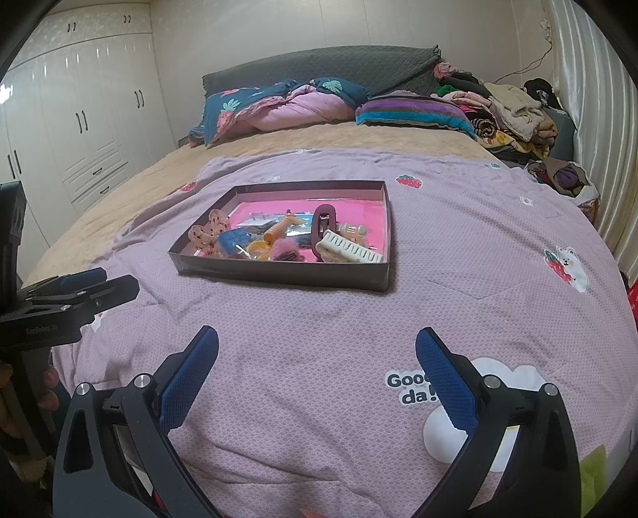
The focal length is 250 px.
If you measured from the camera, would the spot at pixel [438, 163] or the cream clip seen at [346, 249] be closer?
The cream clip seen at [346, 249].
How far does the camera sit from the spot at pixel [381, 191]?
About 41.9 centimetres.
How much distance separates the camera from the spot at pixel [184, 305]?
About 27.7 centimetres.
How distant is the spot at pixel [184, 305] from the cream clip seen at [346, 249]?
About 21.3 centimetres.
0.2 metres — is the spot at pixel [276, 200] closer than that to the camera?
No.
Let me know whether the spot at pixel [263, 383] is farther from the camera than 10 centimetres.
Yes.
